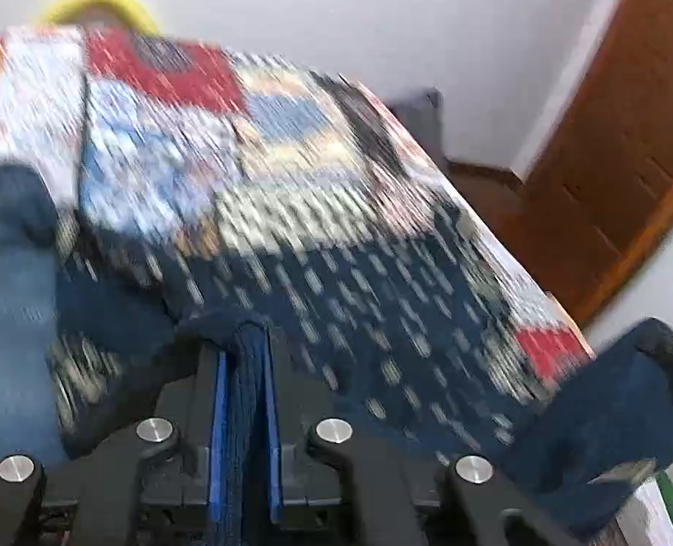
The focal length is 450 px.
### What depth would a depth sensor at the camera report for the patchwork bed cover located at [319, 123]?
Roughly 24.6 in.

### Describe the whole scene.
A black gripper with blue-lined jaws is holding dark blue fabric above a surface covered by a colourful patchwork cover. More blue fabric lies to the left and right, and a pale wall and a brown wooden door are in the background. The picture is blurred by motion.

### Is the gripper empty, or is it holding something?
Holding dark blue fabric

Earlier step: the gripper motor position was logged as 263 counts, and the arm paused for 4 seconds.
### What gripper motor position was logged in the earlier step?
263 counts

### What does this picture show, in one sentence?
A robot-style gripper grasps dark blue fabric over a patchwork cover in a room with a wooden door.

